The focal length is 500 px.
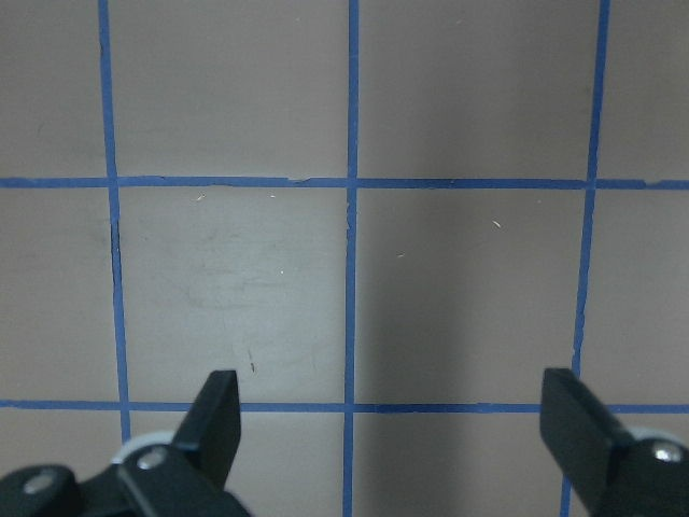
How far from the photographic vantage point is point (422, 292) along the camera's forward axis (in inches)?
20.57

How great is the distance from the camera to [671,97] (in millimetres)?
495

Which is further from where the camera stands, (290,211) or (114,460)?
(114,460)

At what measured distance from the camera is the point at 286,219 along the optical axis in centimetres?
51.1

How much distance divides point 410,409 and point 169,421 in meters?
0.260

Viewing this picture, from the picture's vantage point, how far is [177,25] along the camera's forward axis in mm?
483

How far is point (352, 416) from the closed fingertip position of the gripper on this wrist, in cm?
40.6

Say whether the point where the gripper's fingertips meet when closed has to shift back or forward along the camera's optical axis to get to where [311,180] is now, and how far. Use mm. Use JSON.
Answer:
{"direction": "forward", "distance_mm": 346}

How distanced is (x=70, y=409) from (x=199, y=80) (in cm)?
37.4

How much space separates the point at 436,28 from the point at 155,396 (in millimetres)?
474

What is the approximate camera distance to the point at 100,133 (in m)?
0.498

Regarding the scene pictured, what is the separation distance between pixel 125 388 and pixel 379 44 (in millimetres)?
441

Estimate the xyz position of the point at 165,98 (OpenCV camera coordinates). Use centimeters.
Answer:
(-18.4, -15.5, 49.3)

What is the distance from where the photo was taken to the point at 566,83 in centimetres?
49.2

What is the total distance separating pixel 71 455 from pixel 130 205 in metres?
0.284

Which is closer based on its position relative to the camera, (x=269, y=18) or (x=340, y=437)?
(x=269, y=18)

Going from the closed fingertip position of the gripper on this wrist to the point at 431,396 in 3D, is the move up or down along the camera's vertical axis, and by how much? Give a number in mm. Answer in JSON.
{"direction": "down", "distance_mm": 111}

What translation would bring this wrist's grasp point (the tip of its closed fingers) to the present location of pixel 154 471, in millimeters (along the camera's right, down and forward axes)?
(-49, 2, -65)

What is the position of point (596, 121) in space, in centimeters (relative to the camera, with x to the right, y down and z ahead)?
(24.1, -13.4, 49.8)

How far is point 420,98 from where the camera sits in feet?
1.621

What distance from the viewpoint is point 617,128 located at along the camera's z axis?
19.65 inches

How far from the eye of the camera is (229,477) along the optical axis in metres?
0.552

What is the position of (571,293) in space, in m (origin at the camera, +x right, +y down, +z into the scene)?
(0.227, 0.038, 0.524)

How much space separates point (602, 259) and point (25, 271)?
0.595 metres
